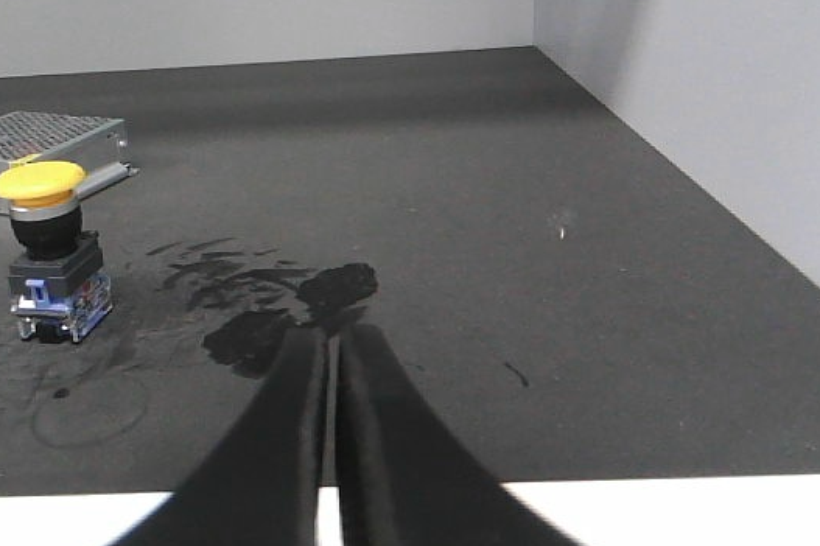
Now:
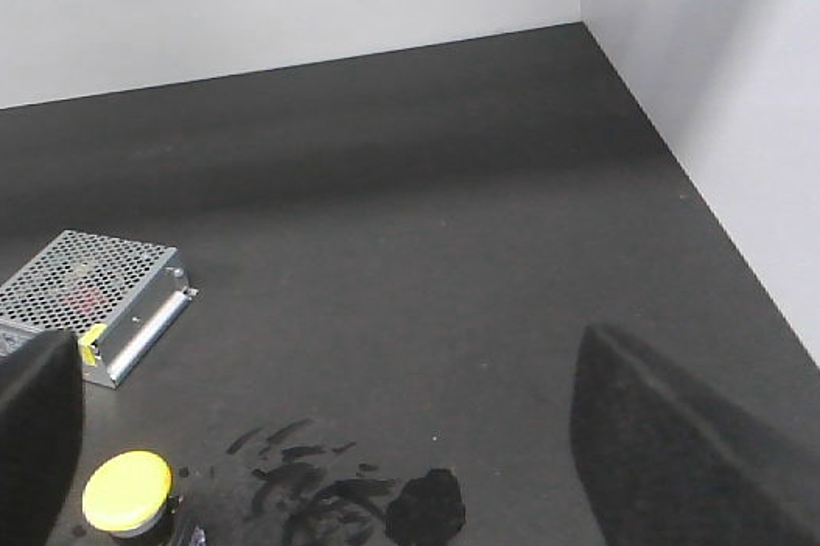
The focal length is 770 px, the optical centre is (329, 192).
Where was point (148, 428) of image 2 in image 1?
hidden
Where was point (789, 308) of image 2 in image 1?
[704, 174]
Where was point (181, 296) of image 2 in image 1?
[121, 167]
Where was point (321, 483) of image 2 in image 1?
[237, 270]
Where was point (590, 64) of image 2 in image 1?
[538, 65]
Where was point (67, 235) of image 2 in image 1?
[17, 113]
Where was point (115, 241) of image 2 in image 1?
[64, 117]
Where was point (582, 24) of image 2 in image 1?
[534, 47]
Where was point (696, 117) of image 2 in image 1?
[626, 54]
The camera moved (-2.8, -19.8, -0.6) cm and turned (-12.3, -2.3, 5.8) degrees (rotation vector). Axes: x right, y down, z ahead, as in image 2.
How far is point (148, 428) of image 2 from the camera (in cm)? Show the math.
In image 1: hidden, so can't triangulate
Depth by eye ≈ 46.8 cm
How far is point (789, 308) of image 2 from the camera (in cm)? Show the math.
In image 1: (704, 174)
Lens distortion: small
Without the rotation = (704, 174) rotated by (12.3, 2.3, -5.8) degrees = (744, -39)
Disparity in y = -39 − 308 = -347 px
Pixels from centre = -39 − 192 = -231 px
Depth = (focal length × move down − pixels from centre × move ahead) / disparity = (770 × (-19.8) − (-231) × (-0.6)) / (-347) = (-15246 − 138.6) / (-347) = -15384.6 / (-347) = 44.3 cm
